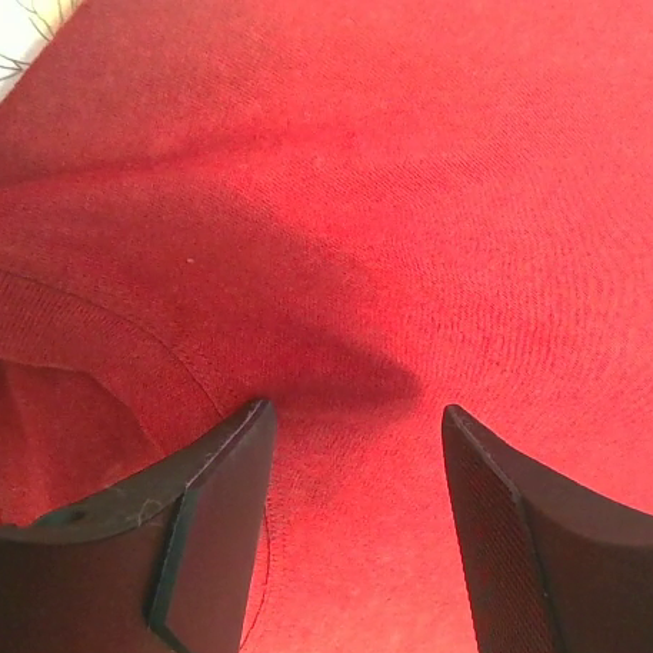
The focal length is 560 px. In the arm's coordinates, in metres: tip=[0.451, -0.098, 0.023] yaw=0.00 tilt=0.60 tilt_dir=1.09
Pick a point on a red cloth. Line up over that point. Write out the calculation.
Red cloth: at (537, 215)
Where the gripper would land: (348, 410)
Offset right in the picture: about 0.053 m
Offset up in the picture: about 0.051 m
Picture right, in the arm's axes = (cos(yaw), sin(yaw)) = (cos(0.00), sin(0.00)) = (1.000, 0.000)
Picture up, in the arm's axes = (-sin(yaw), cos(yaw)) = (0.000, 1.000)
Move = offset right * picture right + offset up * picture up = 0.053 * (1.000, 0.000) + 0.051 * (0.000, 1.000) = (0.053, 0.051) m
Goal = tip + move = (0.451, -0.098) + (0.053, 0.051) = (0.504, -0.047) m
Distance to move = sqrt(0.053^2 + 0.051^2) = 0.074 m
Already lined up (within 0.02 m)? 0.074 >= 0.02, so no
